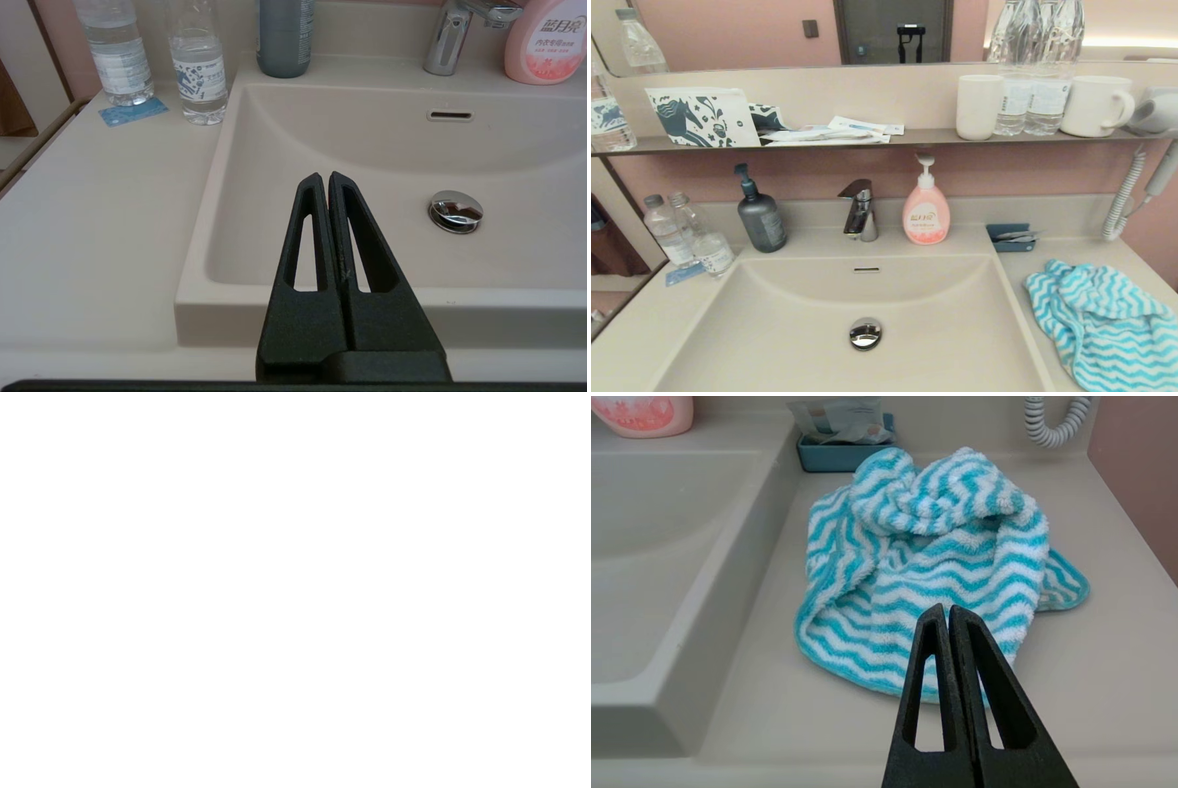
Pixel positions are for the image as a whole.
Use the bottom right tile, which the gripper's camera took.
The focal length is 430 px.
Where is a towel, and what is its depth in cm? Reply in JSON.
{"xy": [931, 562], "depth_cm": 33.1}
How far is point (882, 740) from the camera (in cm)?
27.1
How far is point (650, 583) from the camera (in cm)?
44.5
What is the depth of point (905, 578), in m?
0.331
